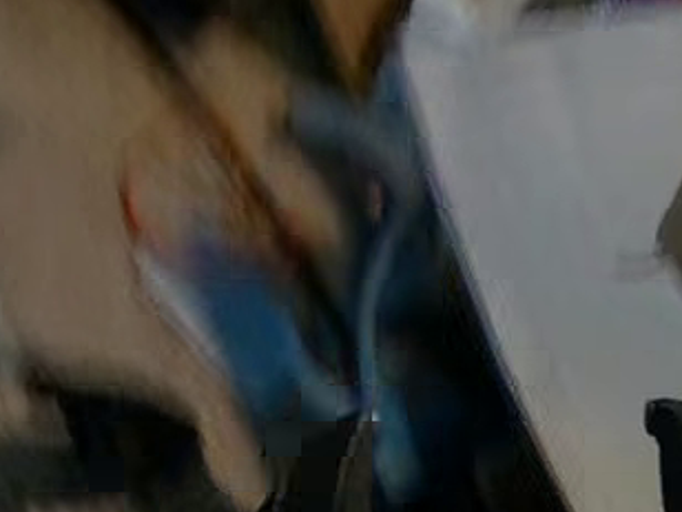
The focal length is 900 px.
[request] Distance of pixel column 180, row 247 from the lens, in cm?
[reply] roughly 18.4 cm
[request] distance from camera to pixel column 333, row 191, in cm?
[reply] roughly 21.7 cm
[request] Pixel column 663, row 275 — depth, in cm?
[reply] roughly 16.2 cm
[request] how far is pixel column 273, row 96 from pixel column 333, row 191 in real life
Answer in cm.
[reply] roughly 2.7 cm
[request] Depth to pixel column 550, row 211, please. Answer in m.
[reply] roughly 0.157 m
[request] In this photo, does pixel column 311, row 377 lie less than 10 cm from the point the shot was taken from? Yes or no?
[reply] no
